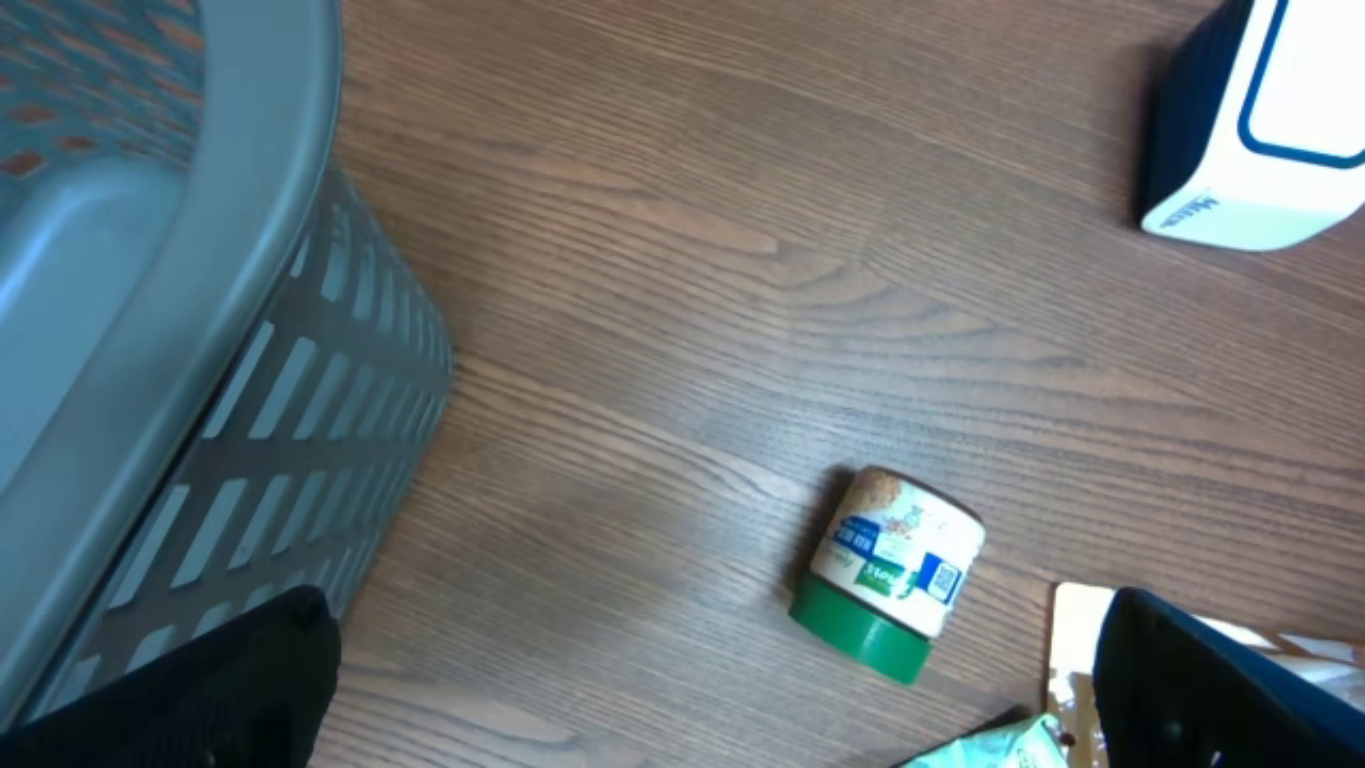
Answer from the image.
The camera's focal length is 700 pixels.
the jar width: 6 cm.
